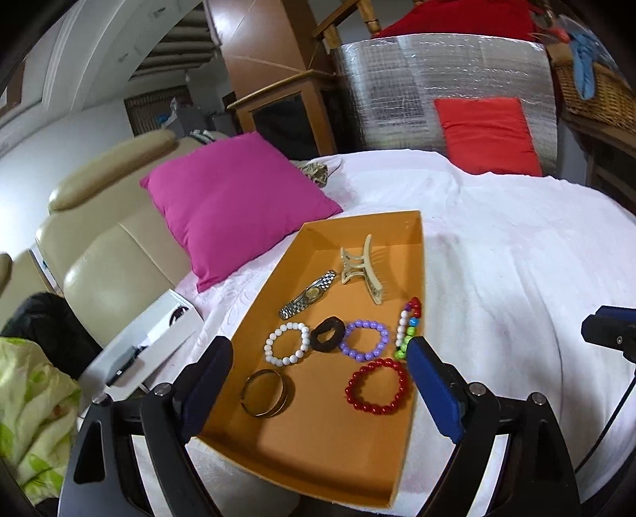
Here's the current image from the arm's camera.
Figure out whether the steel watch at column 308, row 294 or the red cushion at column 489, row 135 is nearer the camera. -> The steel watch
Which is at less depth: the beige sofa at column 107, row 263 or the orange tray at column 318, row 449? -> The orange tray
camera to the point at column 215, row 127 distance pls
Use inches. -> About 150.5 in
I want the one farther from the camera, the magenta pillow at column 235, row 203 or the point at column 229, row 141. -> The point at column 229, row 141
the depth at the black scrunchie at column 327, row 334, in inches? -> About 11.5 in
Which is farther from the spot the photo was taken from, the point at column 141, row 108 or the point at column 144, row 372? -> The point at column 141, row 108
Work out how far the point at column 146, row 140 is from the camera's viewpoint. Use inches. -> About 22.6 in
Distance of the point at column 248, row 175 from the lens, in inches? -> About 20.4 in
